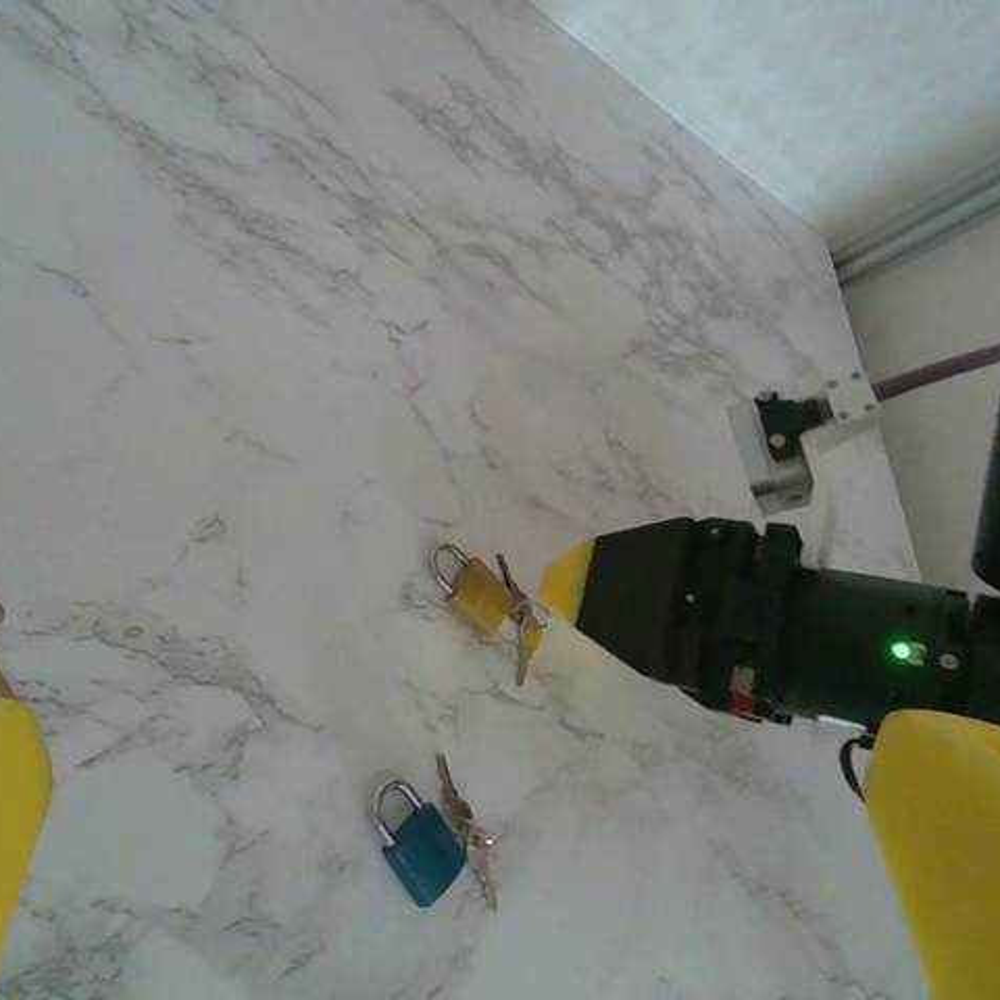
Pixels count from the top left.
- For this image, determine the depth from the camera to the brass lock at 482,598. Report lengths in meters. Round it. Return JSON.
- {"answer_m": 0.34}
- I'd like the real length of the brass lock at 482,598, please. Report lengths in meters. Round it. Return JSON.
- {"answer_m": 0.04}
